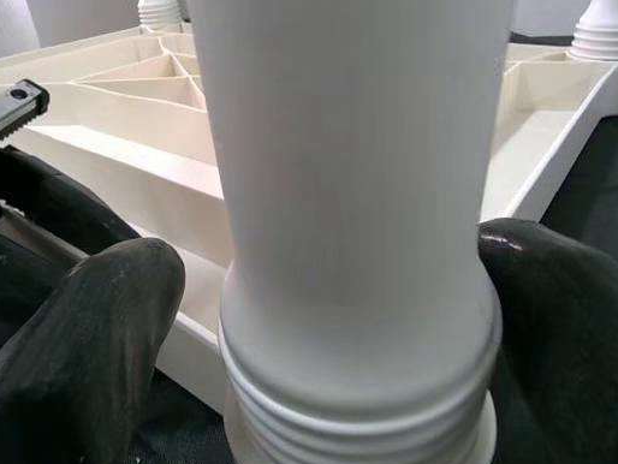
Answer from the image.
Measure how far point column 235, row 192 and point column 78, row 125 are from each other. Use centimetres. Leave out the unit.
34
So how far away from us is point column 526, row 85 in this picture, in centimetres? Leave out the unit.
34
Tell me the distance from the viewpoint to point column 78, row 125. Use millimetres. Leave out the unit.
353
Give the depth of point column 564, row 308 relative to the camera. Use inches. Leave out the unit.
3
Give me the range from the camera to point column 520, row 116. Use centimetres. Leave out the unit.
32
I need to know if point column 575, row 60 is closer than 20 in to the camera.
yes
